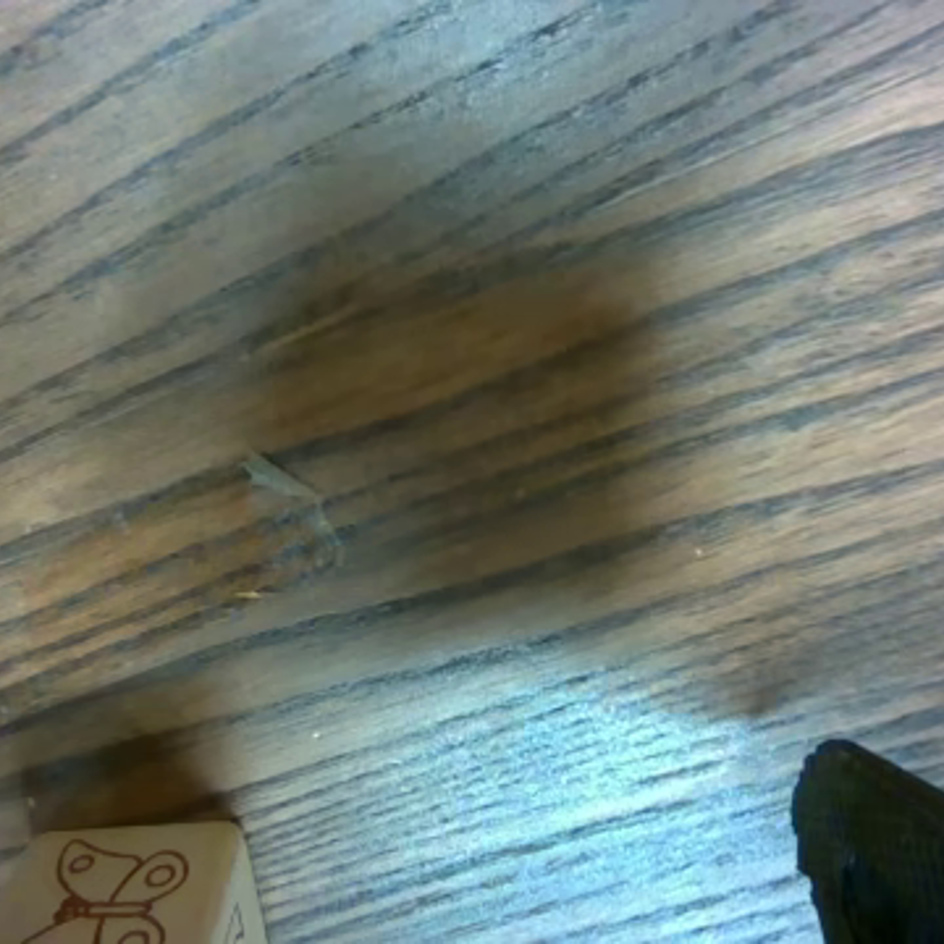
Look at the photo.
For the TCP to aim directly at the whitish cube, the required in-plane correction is 0.032 metres to the left and 0.020 metres down.
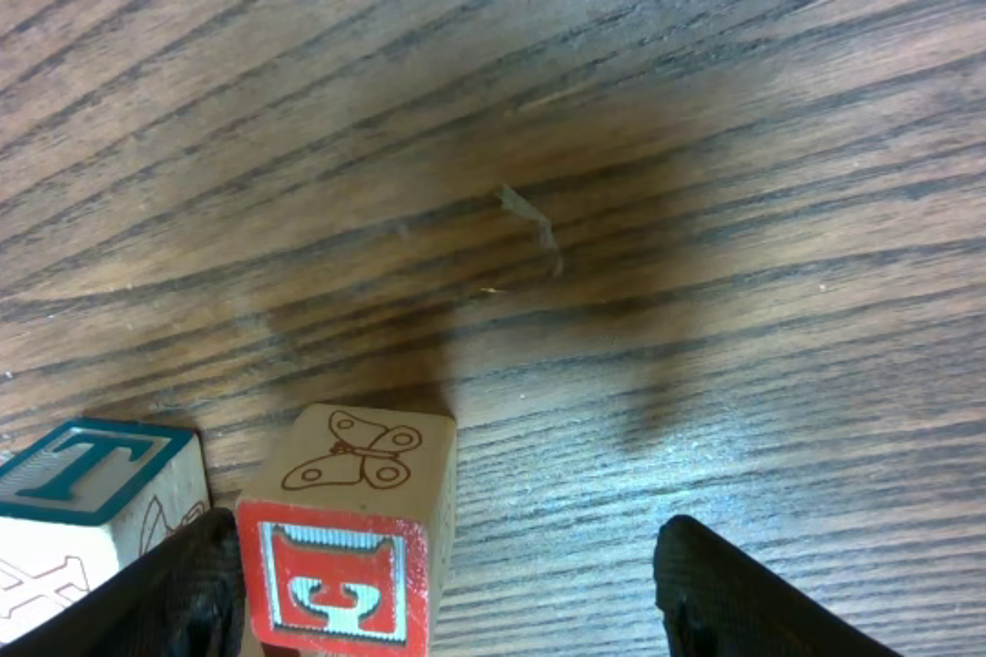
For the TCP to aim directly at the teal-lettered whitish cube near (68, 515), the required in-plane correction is 0.065 metres to the left and 0.002 metres up.
